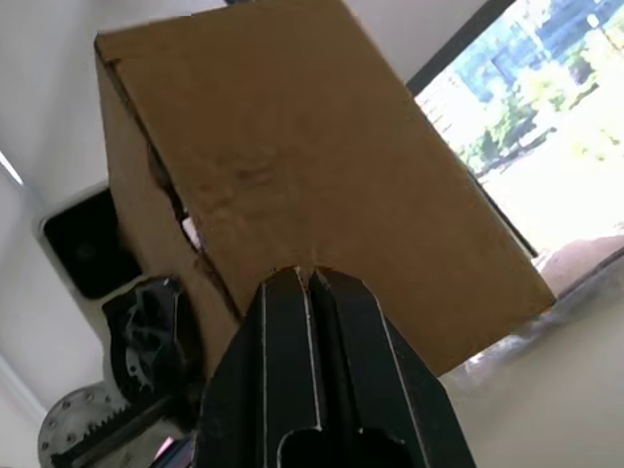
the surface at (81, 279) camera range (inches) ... 8
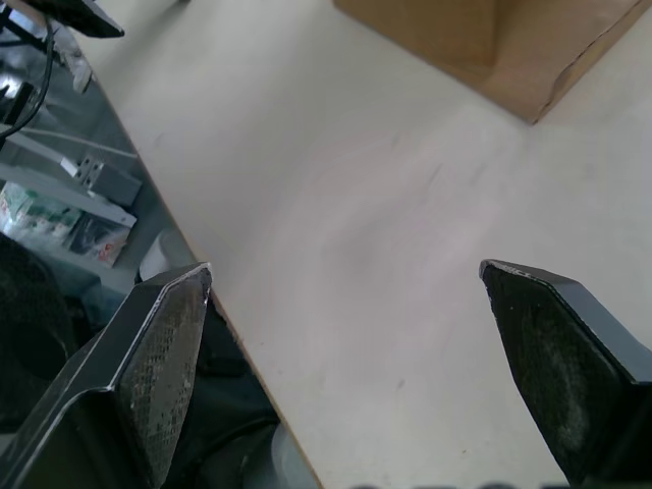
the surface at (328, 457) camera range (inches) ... 5
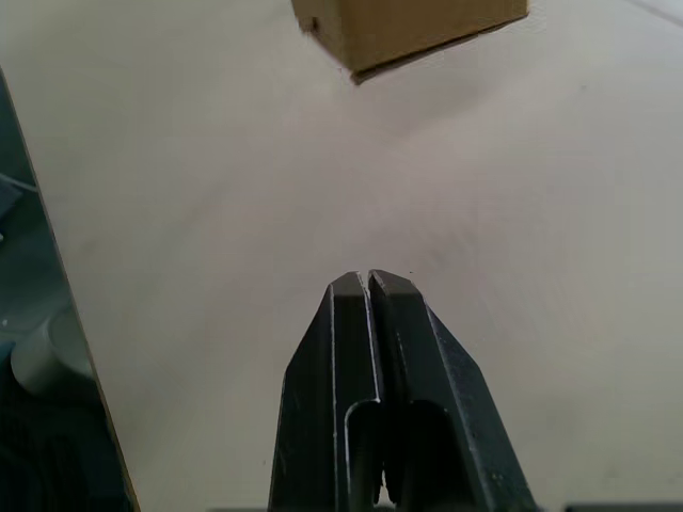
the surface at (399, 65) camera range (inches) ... 8
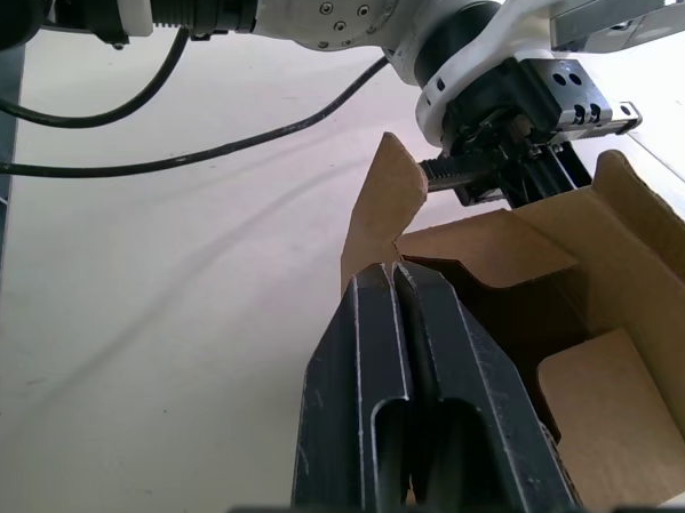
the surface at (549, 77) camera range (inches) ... 6
